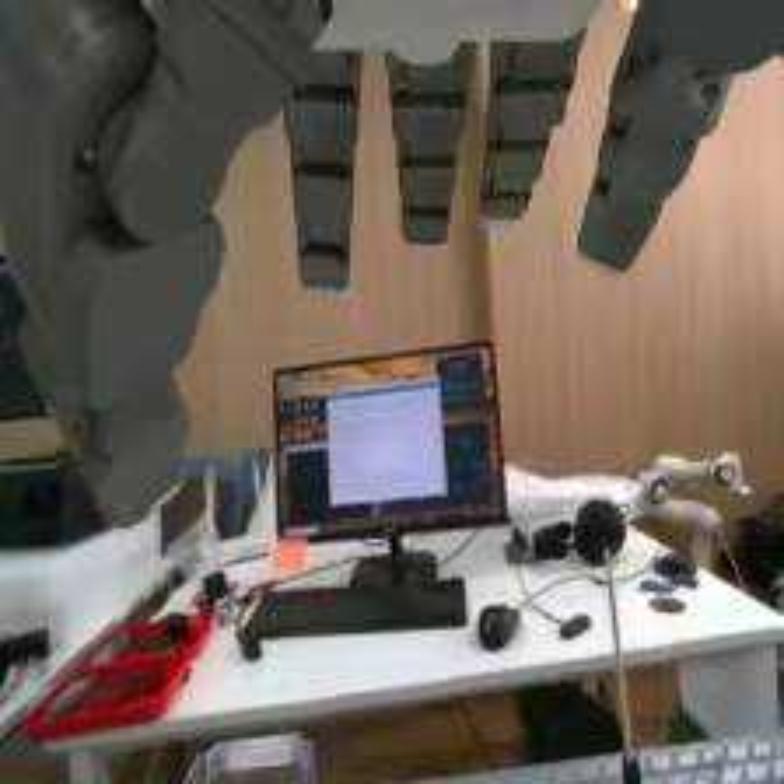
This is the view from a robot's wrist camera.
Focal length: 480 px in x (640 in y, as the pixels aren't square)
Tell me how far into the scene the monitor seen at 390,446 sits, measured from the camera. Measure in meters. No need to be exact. 1.11 meters.
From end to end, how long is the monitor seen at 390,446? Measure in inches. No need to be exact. 20 inches.
